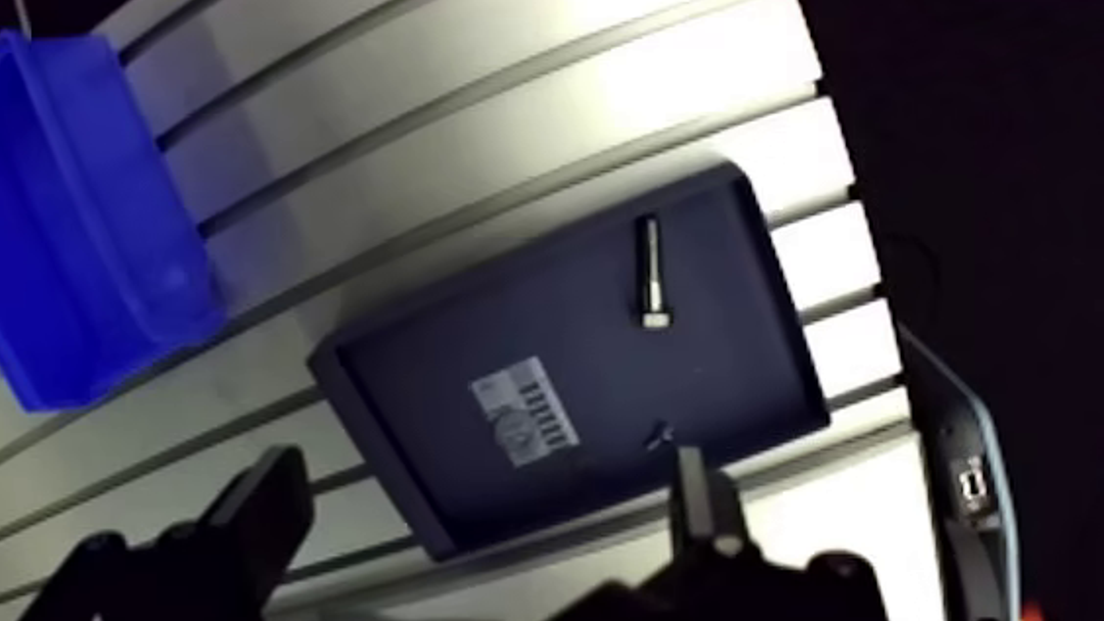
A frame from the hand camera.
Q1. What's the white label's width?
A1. 3.5 centimeters

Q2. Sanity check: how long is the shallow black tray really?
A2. 20.8 centimeters

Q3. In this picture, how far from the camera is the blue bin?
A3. 33.1 centimeters

